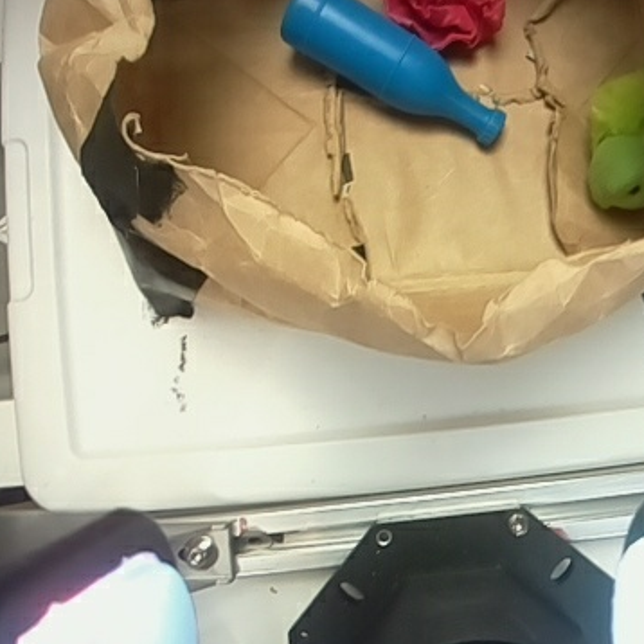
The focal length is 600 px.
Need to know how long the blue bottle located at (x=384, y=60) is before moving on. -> Approximately 11.4 cm.
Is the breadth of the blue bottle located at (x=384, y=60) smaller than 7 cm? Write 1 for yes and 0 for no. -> 1
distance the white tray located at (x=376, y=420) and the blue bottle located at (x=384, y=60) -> That's roughly 16.5 cm.
